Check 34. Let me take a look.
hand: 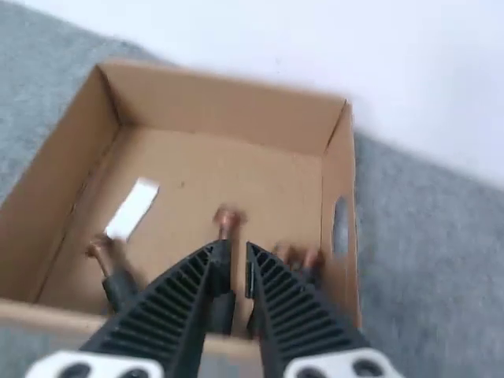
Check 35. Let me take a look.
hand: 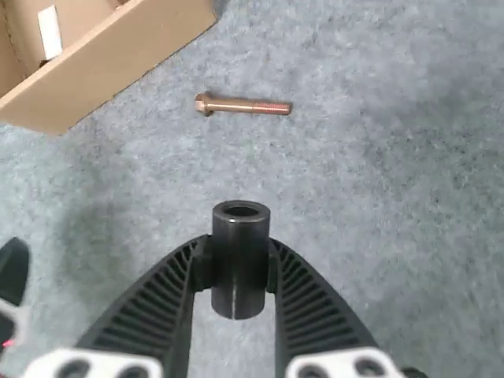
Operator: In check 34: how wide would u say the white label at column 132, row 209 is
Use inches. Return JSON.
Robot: {"result_in": 0.7}
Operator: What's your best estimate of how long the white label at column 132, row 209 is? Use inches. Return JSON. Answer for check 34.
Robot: {"result_in": 2.0}
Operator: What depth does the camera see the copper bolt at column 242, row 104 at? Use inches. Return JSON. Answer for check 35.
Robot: {"result_in": 11.1}
